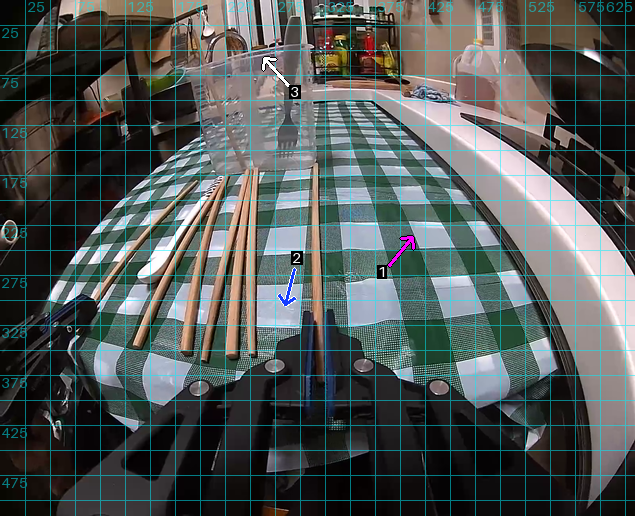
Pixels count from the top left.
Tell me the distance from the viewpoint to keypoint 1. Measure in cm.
17.7 cm
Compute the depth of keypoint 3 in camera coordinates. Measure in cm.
19.0 cm
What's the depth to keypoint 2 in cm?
14.3 cm
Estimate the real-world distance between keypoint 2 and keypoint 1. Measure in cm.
10.8 cm
